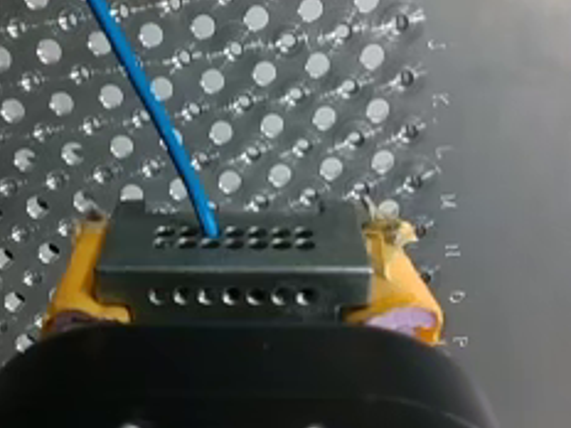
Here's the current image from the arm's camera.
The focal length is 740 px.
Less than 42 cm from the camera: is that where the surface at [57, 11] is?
yes
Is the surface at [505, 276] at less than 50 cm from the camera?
yes
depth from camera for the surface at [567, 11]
about 29.7 cm
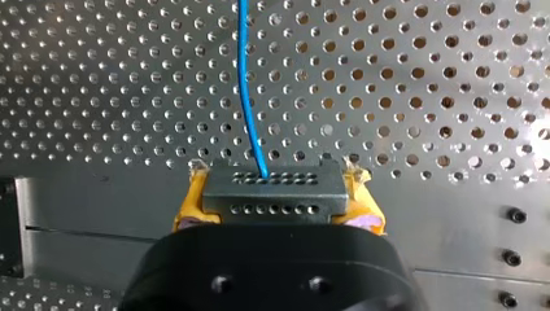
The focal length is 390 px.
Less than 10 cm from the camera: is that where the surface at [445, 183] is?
no
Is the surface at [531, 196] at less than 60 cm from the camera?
yes
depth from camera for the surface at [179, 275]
about 7.5 cm
